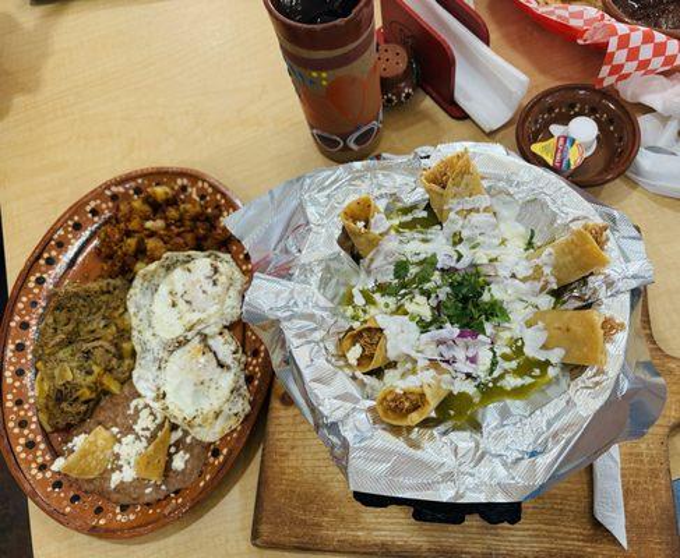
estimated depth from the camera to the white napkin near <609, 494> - 664 mm
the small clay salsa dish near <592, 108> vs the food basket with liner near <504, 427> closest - the food basket with liner
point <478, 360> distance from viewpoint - 634 mm
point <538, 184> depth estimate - 663 mm
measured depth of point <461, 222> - 662 mm
